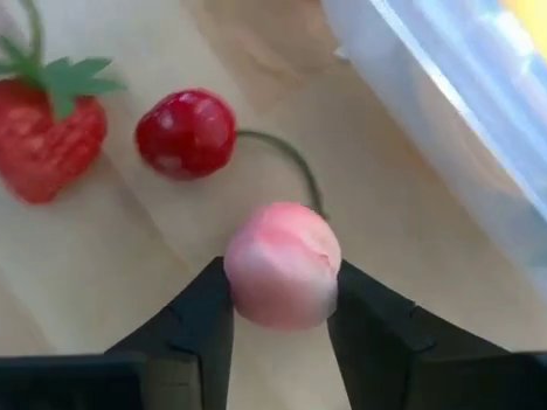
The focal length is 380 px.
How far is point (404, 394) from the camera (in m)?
0.063
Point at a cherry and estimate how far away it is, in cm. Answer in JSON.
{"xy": [186, 132], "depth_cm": 9.8}
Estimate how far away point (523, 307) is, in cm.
11.9
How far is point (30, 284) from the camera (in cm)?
10.8
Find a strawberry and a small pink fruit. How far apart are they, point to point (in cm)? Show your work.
Strawberry: pixel (37, 133), depth: about 9.4 cm
Small pink fruit: pixel (282, 263), depth: about 8.6 cm
Difference across the image: about 6.8 cm
Depth difference = 9.4 - 8.6 = 0.8 cm
Straight-line distance = sqrt(difference across the image^2 + depth difference^2) = sqrt(6.8^2 + 0.8^2) = 6.8 cm
